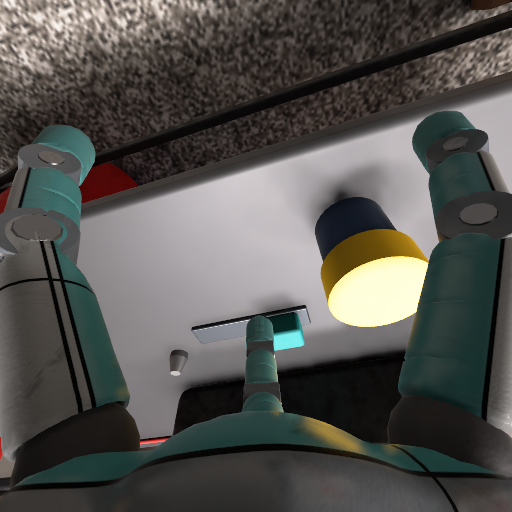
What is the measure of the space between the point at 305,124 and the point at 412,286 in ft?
3.265

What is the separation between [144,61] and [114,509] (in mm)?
1255

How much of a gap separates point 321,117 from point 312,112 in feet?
0.142

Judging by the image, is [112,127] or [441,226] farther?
[112,127]

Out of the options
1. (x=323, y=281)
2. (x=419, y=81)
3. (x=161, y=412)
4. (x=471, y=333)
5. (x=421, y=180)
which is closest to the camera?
(x=471, y=333)

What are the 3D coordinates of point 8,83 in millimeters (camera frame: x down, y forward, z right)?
(-642, 1015, -922)

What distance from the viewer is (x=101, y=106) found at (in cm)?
106.9

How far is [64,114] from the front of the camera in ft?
3.562

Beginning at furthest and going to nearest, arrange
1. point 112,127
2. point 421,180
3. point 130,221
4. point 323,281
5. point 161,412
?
point 112,127 → point 161,412 → point 130,221 → point 421,180 → point 323,281

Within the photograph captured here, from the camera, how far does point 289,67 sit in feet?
3.265

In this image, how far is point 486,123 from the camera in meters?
0.340

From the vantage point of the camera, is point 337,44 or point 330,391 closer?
point 330,391

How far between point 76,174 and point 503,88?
17.75 inches

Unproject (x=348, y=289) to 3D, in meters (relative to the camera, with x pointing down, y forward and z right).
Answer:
(0.039, 0.316, 0.107)

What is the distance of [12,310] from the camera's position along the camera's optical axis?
0.053 m

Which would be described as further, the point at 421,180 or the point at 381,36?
the point at 381,36

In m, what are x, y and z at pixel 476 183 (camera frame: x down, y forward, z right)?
(-0.019, 0.072, 0.058)

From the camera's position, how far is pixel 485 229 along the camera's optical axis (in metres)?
0.062

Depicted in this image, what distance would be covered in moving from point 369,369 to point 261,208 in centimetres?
52.5

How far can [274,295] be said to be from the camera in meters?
0.548

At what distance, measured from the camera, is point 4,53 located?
95.6 centimetres

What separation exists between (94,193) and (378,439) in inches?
45.42

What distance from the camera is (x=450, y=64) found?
997mm
